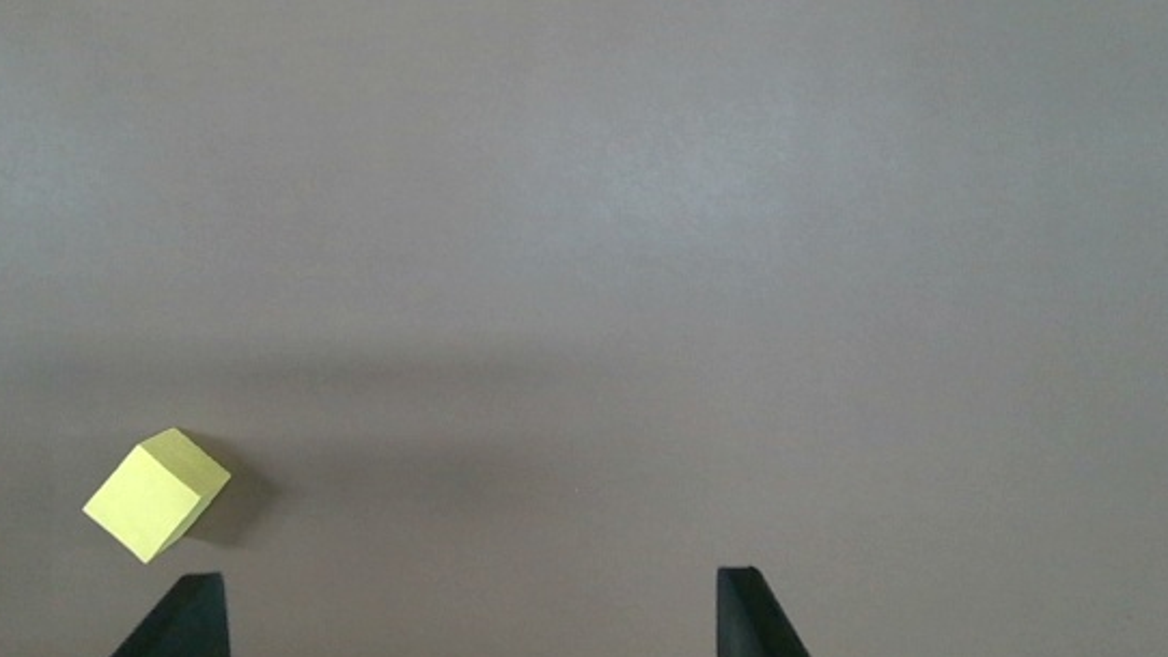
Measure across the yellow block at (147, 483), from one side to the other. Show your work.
Actual size ≈ 6.6 cm
Opposite edges: (121, 461), (193, 523)
Size in the image = √((193 − 121)² + (523 − 461)²) = 95 px
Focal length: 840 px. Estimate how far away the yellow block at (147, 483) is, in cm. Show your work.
Depth = focal length × actual size ÷ size in the image = 840 × 6.6 ÷ 95 = 58.4 cm
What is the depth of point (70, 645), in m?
0.650
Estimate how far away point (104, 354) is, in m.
0.640
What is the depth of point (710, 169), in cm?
61.7
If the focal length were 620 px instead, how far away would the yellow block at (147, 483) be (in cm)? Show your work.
Depth = focal length × actual size ÷ size in the image = 620 × 6.6 ÷ 95 = 43.1 cm
